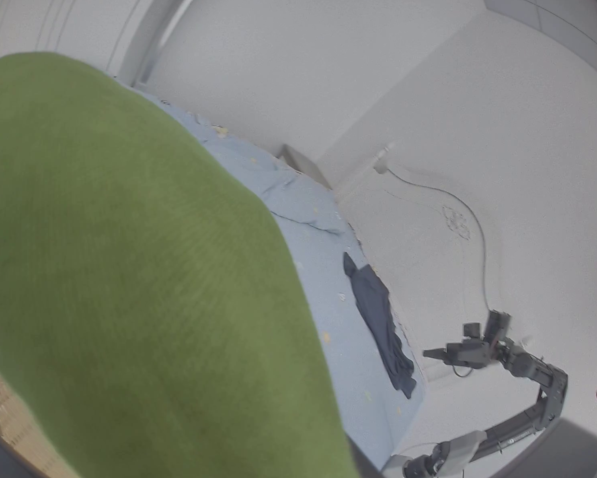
Question: Say how much deeper the spot at pixel (370,114) sits than the spot at pixel (443,309). (in mm)
Answer: 691

Question: Camera-wise, the spot at pixel (267,96) or the spot at pixel (313,197), which is closer?
Answer: spot at pixel (313,197)

Question: What distance separates the spot at pixel (457,315) from the camera in mm?
Answer: 903

Question: Is the spot at pixel (414,110) more remote from the camera than the spot at pixel (253,155)?
Answer: Yep

